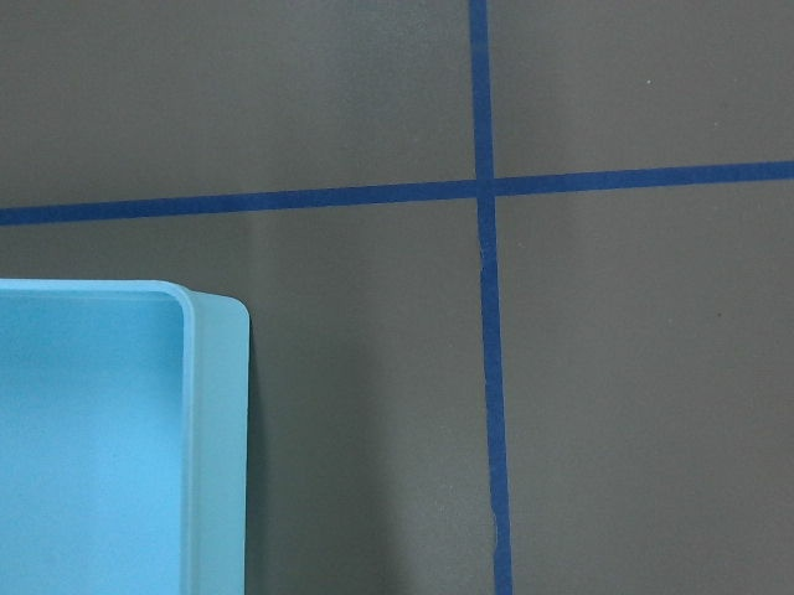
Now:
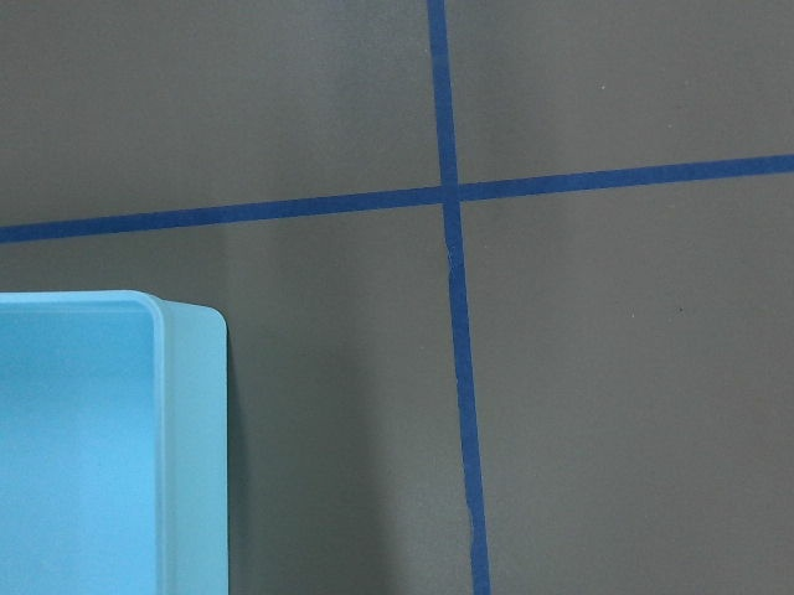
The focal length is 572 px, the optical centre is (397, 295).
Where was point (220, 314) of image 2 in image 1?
[243, 305]
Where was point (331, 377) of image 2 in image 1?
[356, 373]
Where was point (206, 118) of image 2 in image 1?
[233, 101]
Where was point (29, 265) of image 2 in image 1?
[45, 248]
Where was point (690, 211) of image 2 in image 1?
[733, 213]
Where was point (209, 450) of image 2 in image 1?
[230, 446]
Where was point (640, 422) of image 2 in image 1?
[673, 429]
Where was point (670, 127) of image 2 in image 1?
[716, 125]
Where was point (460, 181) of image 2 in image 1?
[496, 175]
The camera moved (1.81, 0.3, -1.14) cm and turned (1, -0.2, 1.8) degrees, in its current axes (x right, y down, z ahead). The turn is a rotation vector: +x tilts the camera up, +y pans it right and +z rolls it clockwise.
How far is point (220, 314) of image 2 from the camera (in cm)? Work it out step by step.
Same point in image 1: (243, 305)
Lens distortion: small
Corrected for the turn = (243, 305) rotated by (-1, 0.2, -1.8) degrees = (246, 320)
Shift in x = 246 - 220 = 26 px
Pixels from centre = 246 - 397 = -151 px
Depth = (focal length * move right - pixels from centre * move ahead) / shift = (572 * 1.81 - (-151) * (-1.14)) / 26 = (1035.32 - 172.14) / 26 = 863.18 / 26 = 33.2 cm
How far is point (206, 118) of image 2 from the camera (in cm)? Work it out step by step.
Same point in image 1: (233, 101)
Lens distortion: small
Corrected for the turn = (233, 101) rotated by (-1, 0.2, -1.8) degrees = (230, 117)
Shift in x = 230 - 206 = 24 px
Pixels from centre = 230 - 397 = -167 px
Depth = (focal length * move right - pixels from centre * move ahead) / shift = (572 * 1.81 - (-167) * (-1.14)) / 24 = (1035.32 - 190.38) / 24 = 844.94 / 24 = 35.2 cm
